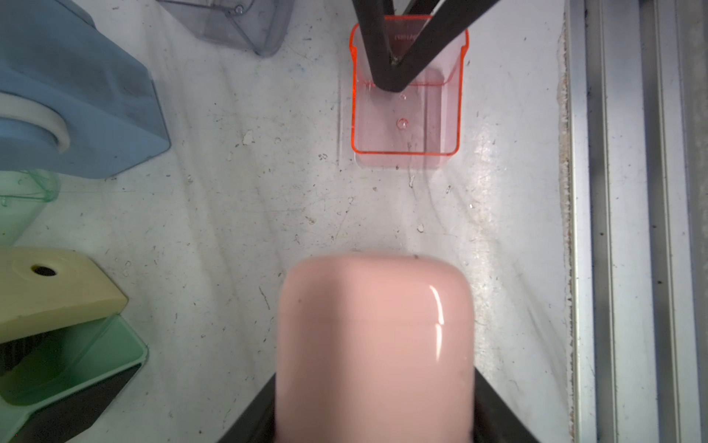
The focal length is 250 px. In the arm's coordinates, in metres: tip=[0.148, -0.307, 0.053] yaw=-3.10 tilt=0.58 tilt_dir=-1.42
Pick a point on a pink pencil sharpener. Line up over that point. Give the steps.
Pink pencil sharpener: at (375, 337)
Going straight down, the gripper lands at: (366, 363)
Error right in the image ~ 0.005 m
Error up in the image ~ 0.022 m
Image right, in the arm's axes = (cos(yaw), sin(yaw)) = (cos(-3.10), sin(-3.10)) = (-0.999, -0.042)
Image up, in the arm's axes = (-sin(yaw), cos(yaw)) = (0.042, -0.999)
Move = error right * image right + error up * image up = 0.005 * (-0.999, -0.042) + 0.022 * (0.042, -0.999) = (-0.004, -0.022) m
New position = tip + move = (0.148, -0.307) + (-0.004, -0.022) = (0.144, -0.329) m
Distance to move = sqrt((-0.004)**2 + (-0.022)**2) = 0.022 m
Lined up already (within 0.02 m)? 0.022 >= 0.02, so no
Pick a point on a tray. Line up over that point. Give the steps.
Tray: at (406, 131)
Going straight down, the gripper lands at: (366, 363)
Error right in the image ~ 0.020 m
Error up in the image ~ 0.103 m
Image right, in the arm's axes = (cos(yaw), sin(yaw)) = (cos(-3.10), sin(-3.10)) = (-0.999, -0.042)
Image up, in the arm's axes = (-sin(yaw), cos(yaw)) = (0.042, -0.999)
Move = error right * image right + error up * image up = 0.020 * (-0.999, -0.042) + 0.103 * (0.042, -0.999) = (-0.016, -0.104) m
New position = tip + move = (0.148, -0.307) + (-0.016, -0.104) = (0.132, -0.411) m
Distance to move = sqrt((-0.016)**2 + (-0.104)**2) = 0.105 m
Lined up already (within 0.02 m)? 0.105 >= 0.02, so no
